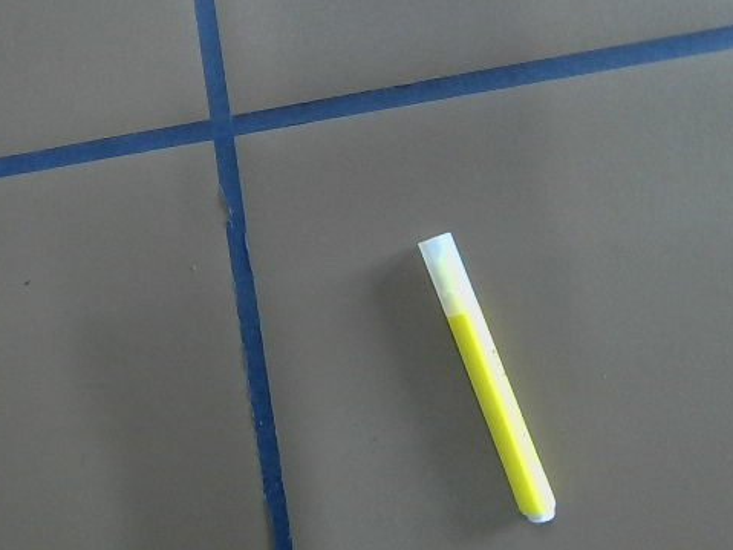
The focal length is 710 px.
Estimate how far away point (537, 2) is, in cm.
32.8
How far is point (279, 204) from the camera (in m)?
0.341
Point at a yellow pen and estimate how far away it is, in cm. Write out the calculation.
Position in the image: (495, 394)
Edges: (433, 237), (544, 521)
Span in the image = √((544 - 433)² + (521 - 237)²) = 305 px
True span ≈ 13.4 cm
Distance from the camera = focal length × true span / span in the image = 710 × 13.4 / 305 = 31.2 cm
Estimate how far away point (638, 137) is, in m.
0.320
